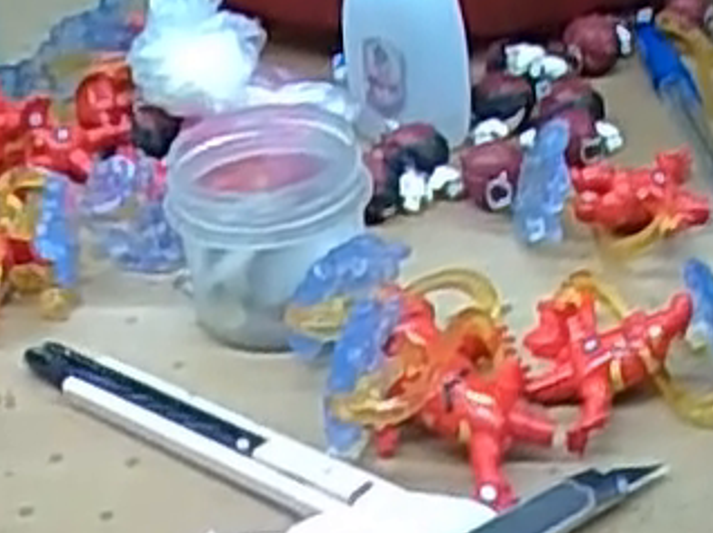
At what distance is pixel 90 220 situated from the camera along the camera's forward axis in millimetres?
449

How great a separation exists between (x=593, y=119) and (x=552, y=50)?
0.138 feet

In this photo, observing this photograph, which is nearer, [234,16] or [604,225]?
[604,225]

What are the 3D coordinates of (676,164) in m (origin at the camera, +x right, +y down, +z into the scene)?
(0.096, -0.031, 0.452)

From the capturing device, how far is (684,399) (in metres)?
0.370

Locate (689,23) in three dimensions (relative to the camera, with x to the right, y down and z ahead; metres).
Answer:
(0.119, -0.087, 0.537)

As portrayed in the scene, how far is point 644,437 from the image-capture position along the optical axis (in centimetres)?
36.2

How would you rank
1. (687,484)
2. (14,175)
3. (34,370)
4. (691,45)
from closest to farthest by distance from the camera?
(687,484) → (34,370) → (14,175) → (691,45)

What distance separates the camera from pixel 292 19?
0.574m

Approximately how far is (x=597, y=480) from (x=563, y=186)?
115mm

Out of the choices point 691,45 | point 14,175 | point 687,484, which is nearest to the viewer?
point 687,484

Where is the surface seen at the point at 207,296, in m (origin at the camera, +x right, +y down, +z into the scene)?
(-0.040, 0.008, 0.410)

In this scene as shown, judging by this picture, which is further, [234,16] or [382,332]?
[234,16]

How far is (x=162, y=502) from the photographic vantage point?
35.9 cm

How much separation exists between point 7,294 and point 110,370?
0.062 meters

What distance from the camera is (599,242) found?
17.24 inches

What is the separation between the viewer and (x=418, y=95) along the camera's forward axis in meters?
0.483

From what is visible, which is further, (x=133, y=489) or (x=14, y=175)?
(x=14, y=175)

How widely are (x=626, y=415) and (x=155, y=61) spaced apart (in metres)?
0.204

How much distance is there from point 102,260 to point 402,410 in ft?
0.478

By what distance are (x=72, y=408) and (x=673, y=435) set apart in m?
0.152

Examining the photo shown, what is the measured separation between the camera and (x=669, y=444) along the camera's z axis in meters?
0.361

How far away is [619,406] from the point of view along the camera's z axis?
0.369m
